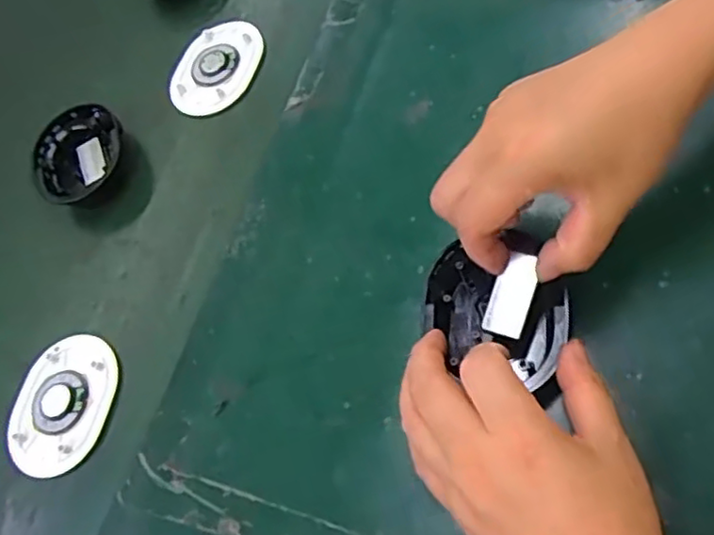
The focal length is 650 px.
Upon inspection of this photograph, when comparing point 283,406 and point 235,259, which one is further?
point 235,259

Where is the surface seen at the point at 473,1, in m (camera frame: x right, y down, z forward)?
(0.083, -0.191, 0.468)

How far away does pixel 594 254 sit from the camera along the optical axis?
303mm

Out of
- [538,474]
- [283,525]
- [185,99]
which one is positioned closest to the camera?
[538,474]

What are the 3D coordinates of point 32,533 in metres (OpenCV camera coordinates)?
(-0.195, 0.160, 0.392)

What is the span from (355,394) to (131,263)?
197mm

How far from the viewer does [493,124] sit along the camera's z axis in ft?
0.987

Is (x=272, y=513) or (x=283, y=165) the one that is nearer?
(x=272, y=513)

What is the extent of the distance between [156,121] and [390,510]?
34.4cm

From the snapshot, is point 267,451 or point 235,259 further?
point 235,259

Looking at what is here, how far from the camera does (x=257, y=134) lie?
1.517 ft

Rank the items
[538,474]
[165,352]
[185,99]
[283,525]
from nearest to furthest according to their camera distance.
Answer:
[538,474]
[283,525]
[165,352]
[185,99]

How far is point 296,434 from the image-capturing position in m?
0.363

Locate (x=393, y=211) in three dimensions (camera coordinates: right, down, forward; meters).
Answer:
(0.023, -0.035, 0.406)

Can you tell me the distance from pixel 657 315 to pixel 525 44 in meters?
0.205

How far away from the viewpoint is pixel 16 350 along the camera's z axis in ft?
1.473

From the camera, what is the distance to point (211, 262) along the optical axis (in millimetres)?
429

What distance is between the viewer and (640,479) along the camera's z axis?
0.267 m

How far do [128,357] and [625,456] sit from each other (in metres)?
0.300

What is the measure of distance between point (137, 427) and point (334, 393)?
0.125 meters

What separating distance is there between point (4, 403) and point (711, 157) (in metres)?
0.460

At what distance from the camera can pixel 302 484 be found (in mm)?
349

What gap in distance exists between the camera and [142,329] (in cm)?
42.6
